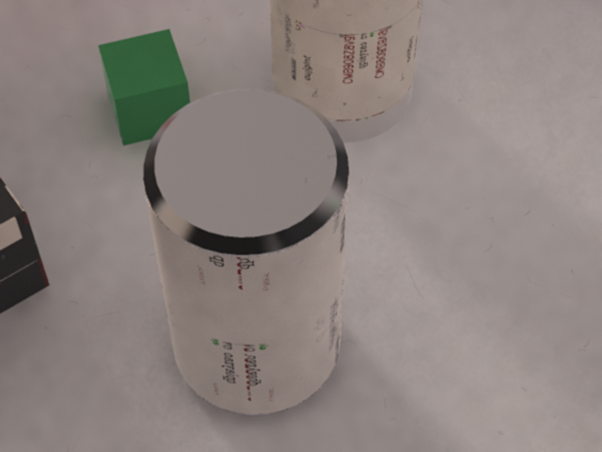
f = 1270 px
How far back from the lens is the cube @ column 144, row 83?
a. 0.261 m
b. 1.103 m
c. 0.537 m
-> c
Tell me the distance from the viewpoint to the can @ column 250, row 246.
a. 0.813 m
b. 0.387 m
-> b
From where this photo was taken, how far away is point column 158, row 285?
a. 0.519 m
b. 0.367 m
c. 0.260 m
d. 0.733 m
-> a
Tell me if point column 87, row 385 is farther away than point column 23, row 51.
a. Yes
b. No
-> b
